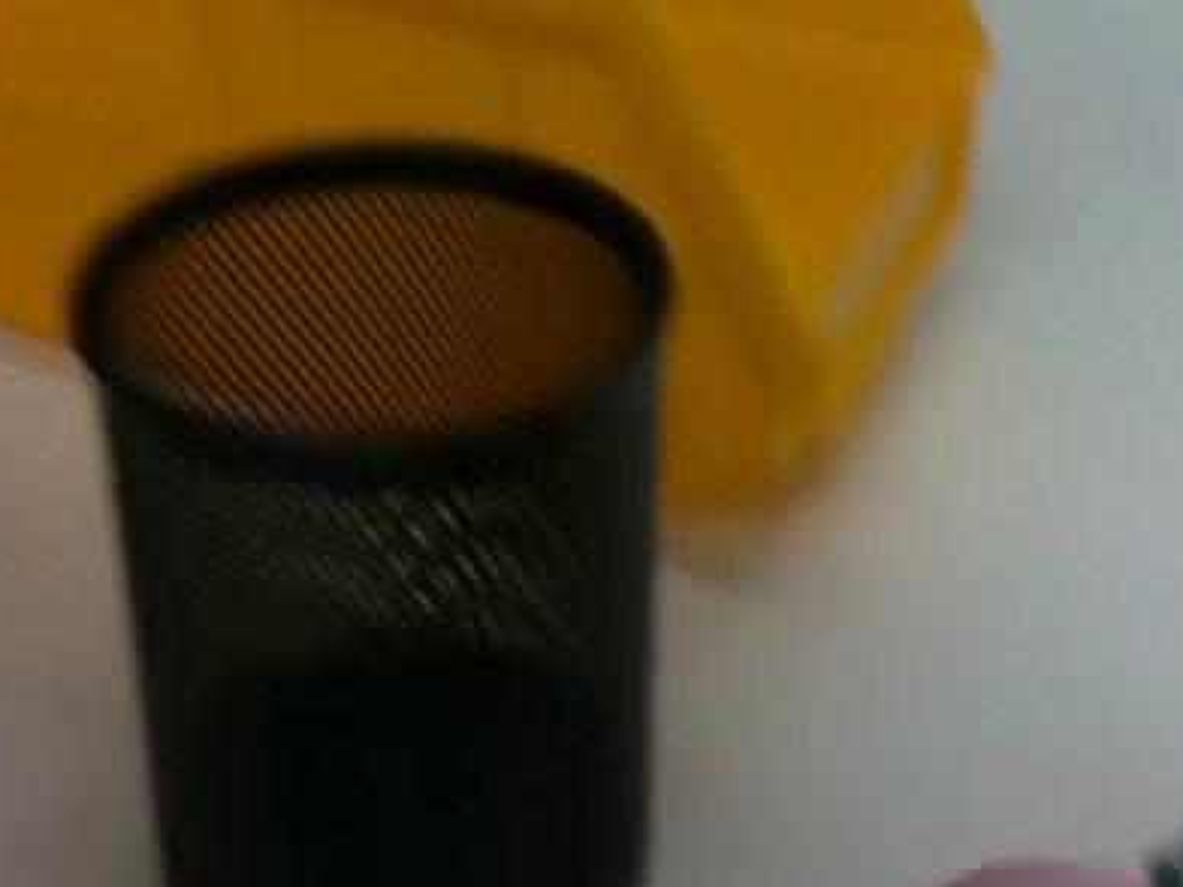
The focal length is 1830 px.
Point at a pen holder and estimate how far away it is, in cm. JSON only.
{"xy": [387, 547], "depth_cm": 22.4}
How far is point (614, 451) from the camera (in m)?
0.236
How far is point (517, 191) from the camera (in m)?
0.282
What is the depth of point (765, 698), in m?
0.329
